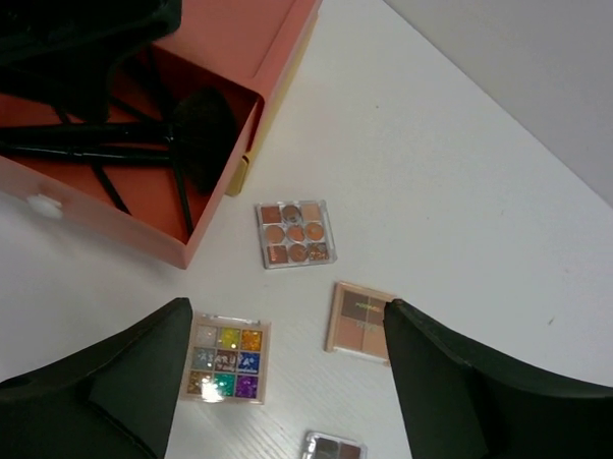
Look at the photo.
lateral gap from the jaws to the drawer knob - Left: 0.15 metres.
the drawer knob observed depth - 0.24 metres.
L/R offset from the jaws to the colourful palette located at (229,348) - Left: 0.05 metres.
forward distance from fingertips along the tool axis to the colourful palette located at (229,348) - 0.08 metres.
